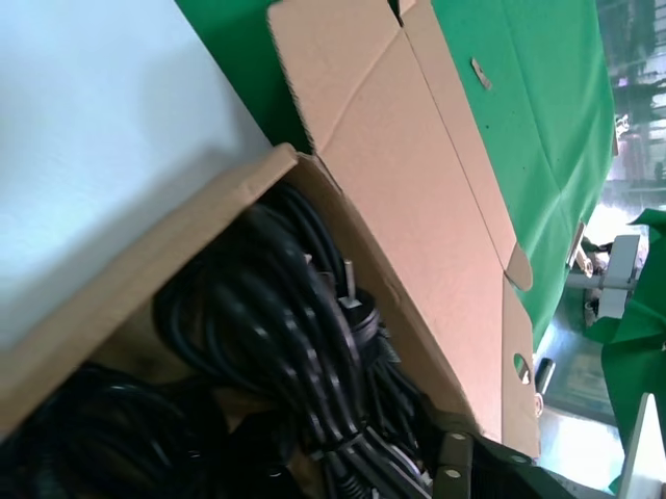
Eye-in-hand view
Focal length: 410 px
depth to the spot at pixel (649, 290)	127.4 cm
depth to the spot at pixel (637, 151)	448.5 cm
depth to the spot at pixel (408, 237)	20.5 cm
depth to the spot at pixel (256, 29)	19.4 cm
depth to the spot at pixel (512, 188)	39.8 cm
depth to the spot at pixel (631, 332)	121.0 cm
